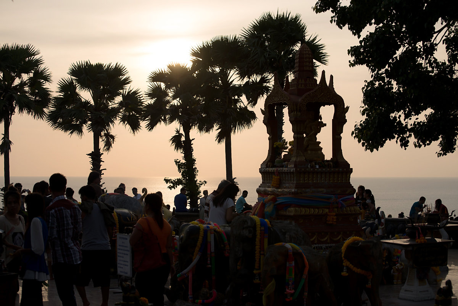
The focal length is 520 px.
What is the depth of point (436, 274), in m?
9.930
